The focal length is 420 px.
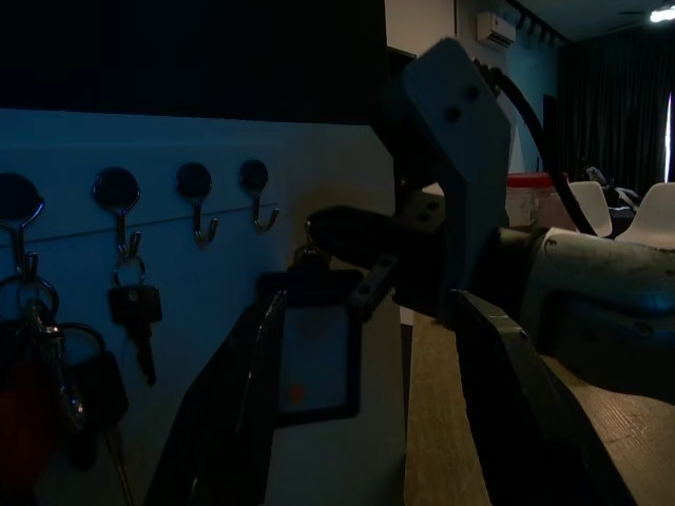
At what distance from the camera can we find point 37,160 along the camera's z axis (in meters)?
0.167

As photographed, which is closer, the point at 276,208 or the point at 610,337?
the point at 610,337

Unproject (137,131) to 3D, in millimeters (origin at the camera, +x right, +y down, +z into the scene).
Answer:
(-97, -58, 199)

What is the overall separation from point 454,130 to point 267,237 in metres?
0.149

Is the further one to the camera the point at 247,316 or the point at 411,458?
the point at 411,458

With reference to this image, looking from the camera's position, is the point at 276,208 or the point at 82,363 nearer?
the point at 82,363

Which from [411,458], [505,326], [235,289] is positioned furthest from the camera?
[411,458]

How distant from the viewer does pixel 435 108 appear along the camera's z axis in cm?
14.5

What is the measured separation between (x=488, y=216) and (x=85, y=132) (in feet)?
0.592

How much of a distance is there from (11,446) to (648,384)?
24.9 centimetres

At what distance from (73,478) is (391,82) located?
0.695 ft

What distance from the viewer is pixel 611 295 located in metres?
0.166

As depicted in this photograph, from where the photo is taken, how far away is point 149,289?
0.200 metres

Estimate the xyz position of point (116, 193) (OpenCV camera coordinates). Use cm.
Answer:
(-10.3, -2.7, 19.1)

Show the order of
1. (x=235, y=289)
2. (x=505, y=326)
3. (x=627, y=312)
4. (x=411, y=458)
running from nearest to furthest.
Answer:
(x=505, y=326) < (x=627, y=312) < (x=235, y=289) < (x=411, y=458)

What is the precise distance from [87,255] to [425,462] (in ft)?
1.179

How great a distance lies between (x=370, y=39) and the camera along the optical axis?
1.095 ft

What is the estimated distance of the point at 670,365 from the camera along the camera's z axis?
0.529ft

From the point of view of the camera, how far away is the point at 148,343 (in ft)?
0.664

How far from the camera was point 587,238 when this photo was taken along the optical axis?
181 mm

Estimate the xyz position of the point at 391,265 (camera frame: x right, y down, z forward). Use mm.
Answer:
(26, 6, 206)

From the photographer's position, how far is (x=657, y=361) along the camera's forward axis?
16.3cm

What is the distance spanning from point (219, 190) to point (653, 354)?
8.61 inches
